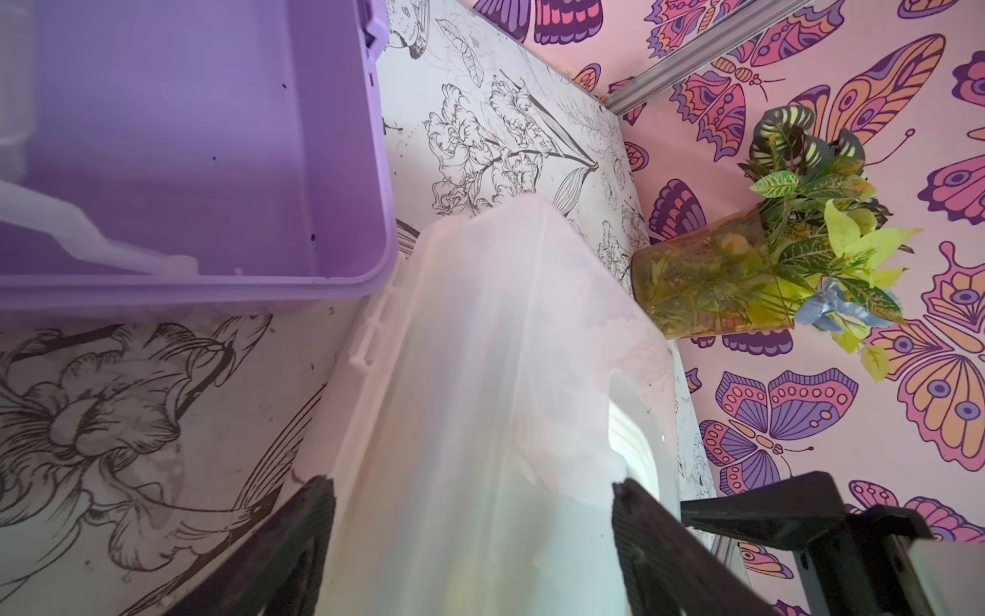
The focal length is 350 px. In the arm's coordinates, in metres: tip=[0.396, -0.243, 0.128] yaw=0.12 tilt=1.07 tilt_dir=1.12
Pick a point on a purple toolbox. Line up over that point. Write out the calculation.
Purple toolbox: pixel (185, 159)
Going straight down, the gripper lands at: (315, 472)
Error right in the picture ~ -0.081 m
Error up in the picture ~ 0.130 m
Picture right, in the arm's axes = (cos(yaw), sin(yaw)) = (cos(0.12), sin(0.12)) = (0.993, 0.120)
Picture up, in the arm's axes = (-sin(yaw), cos(yaw)) = (-0.120, 0.993)
Move = error right * picture right + error up * picture up = -0.081 * (0.993, 0.120) + 0.130 * (-0.120, 0.993) = (-0.096, 0.119) m
Target = tip + move = (0.396, -0.243) + (-0.096, 0.119) = (0.300, -0.124) m
Length of the move = sqrt((-0.096)**2 + 0.119**2) = 0.153 m
Lined up already (within 0.02 m)? 0.153 >= 0.02, so no
